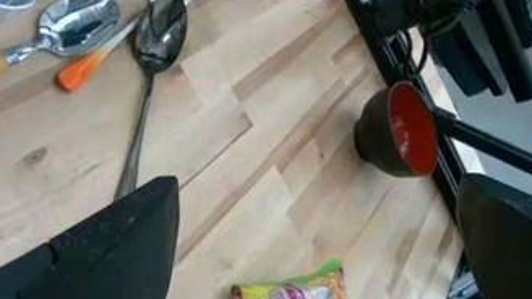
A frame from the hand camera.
Imagine wiping the image blank with a sideways stroke beginning at the left border. Does the spoon seen at 80,18 vanish ahead of the centre point? Answer: Yes
If the spoon seen at 80,18 were pushed sideways toward the image's nearest edge, would it go left or right? Answer: Left
If the items were listed from top to bottom as they appear in the image, would the orange handle seen at 77,73 come before the spoon seen at 80,18? Answer: No
Of two statements, 'the orange handle seen at 77,73 is left of the centre' and 'the orange handle seen at 77,73 is right of the centre', which is true, the second or the first? Answer: The first
If the picture were mirrored top-to-bottom, would the spoon seen at 80,18 then sit nearer the top edge than the orange handle seen at 77,73? Answer: No
